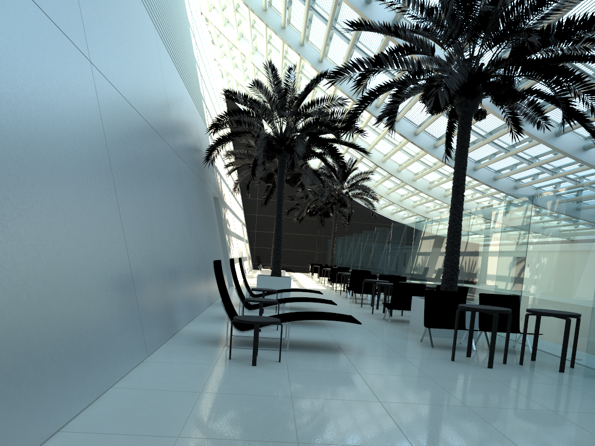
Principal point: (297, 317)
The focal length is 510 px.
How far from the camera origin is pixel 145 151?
24.6ft

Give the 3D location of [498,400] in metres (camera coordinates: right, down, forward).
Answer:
(1.99, 0.83, 5.01)

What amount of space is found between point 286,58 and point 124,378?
22.0m

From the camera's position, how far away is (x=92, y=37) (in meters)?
5.69

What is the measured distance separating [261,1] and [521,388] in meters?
19.7

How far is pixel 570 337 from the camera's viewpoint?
764 cm

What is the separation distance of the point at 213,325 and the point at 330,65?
1554 cm

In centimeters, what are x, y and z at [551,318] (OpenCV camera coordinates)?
(411, 2, 819)

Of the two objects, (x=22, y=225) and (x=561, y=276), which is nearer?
(x=22, y=225)

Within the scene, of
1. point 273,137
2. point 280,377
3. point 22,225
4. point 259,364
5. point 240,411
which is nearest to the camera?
point 22,225

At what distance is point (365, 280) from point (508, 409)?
9.38 m

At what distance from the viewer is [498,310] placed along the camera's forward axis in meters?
6.58

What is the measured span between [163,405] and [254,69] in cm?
2783

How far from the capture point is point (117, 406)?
4023 millimetres

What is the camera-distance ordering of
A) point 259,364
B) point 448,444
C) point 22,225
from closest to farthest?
point 22,225
point 448,444
point 259,364

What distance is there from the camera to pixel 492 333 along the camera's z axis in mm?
6570

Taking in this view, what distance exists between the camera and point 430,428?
4028mm

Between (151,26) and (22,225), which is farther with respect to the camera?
(151,26)

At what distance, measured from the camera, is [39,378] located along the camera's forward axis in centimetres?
328

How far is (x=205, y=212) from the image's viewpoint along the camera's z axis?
14.0m

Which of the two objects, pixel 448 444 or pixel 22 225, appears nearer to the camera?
pixel 22 225

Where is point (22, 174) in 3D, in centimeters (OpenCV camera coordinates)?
(-189, -98, 348)

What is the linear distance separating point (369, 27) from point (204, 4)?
20.3m
